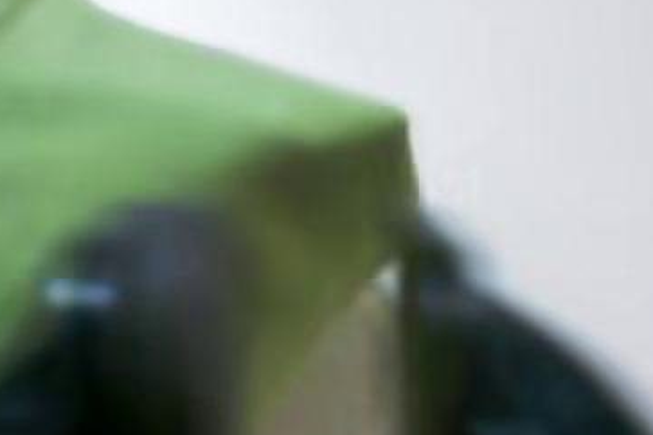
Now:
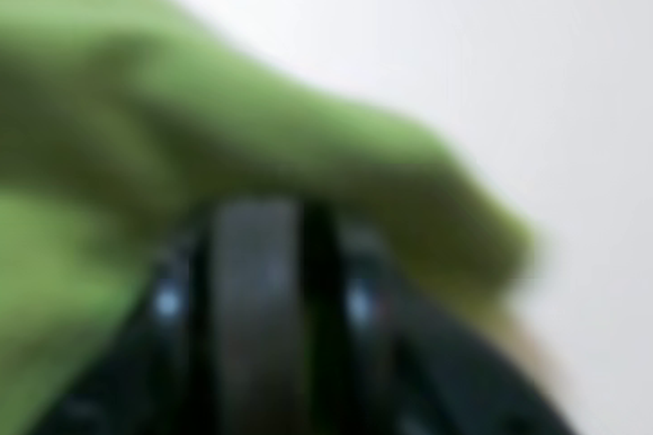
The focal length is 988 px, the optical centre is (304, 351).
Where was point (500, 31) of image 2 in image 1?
[400, 75]
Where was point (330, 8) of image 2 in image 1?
[275, 59]
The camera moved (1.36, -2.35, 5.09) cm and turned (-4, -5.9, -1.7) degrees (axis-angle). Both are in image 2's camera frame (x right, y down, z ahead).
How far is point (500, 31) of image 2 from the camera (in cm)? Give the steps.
In image 1: (400, 75)
Lens distortion: small
Corrected for the turn = (400, 75) rotated by (4, 5.9, 1.7) degrees = (517, -2)
Parallax in y = -2 - 31 = -33 px
Pixels from centre = -2 - 351 = -353 px
Depth = (focal length * move down - pixels from centre * move ahead) / parallax = (988 * (-2.35) - (-353) * 5.09) / (-33) = (-2321.8 - (-1796.77)) / (-33) = -525.03 / (-33) = 15.9 cm
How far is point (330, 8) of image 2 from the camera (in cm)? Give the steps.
In image 1: (275, 59)
Lens distortion: small
Corrected for the turn = (275, 59) rotated by (4, 5.9, 1.7) degrees = (387, -18)
Parallax in x = 387 - 330 = 57 px
Pixels from centre = 387 - 304 = 83 px
Depth = (focal length * move right - pixels from centre * move ahead) / parallax = (988 * 1.36 - 83 * 5.09) / 57 = (1343.68 - 422.47) / 57 = 921.21 / 57 = 16.2 cm
